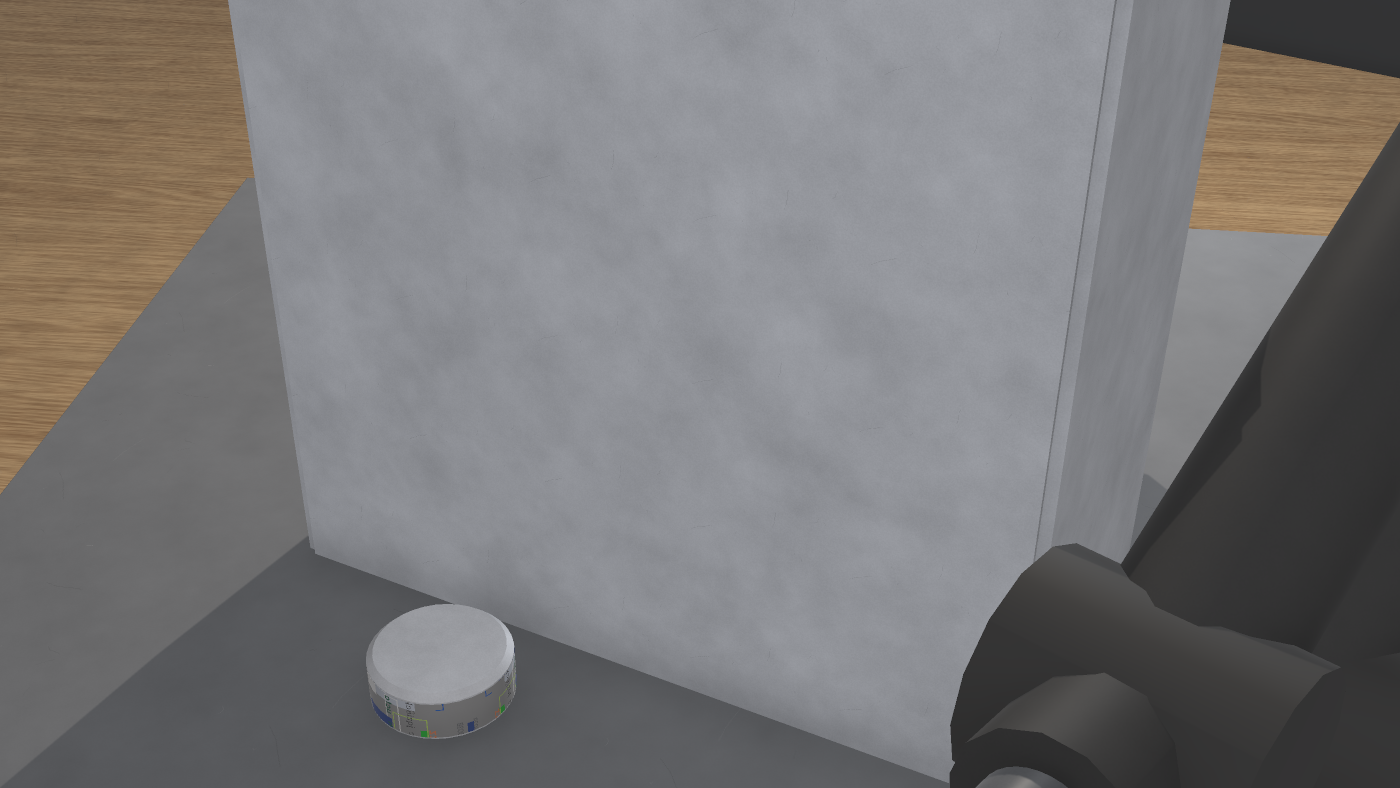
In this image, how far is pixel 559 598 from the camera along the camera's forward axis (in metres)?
1.002

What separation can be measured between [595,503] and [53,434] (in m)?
0.484

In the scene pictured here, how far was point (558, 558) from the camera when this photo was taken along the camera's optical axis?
98.5 centimetres

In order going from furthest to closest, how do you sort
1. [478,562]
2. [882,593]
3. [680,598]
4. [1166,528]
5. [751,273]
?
[478,562] > [680,598] > [882,593] > [751,273] > [1166,528]

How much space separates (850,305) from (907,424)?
6.7cm

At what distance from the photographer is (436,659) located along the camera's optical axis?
0.956 meters

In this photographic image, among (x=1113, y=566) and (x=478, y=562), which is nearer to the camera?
(x=1113, y=566)

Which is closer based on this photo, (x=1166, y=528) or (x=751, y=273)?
(x=1166, y=528)

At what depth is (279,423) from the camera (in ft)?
4.007

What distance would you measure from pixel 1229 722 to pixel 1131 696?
0.100 ft

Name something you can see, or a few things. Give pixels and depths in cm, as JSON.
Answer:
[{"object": "can", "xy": [441, 671], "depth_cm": 94.7}]

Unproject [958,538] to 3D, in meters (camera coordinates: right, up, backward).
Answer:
(0.130, -0.072, -0.839)

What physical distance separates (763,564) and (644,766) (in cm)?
13.5

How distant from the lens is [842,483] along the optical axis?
2.811ft

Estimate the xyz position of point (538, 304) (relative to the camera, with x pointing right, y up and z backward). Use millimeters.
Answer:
(-86, 48, -895)

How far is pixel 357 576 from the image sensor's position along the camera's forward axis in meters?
1.074

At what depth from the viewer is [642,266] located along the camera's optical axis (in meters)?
0.849

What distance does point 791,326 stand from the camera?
824mm
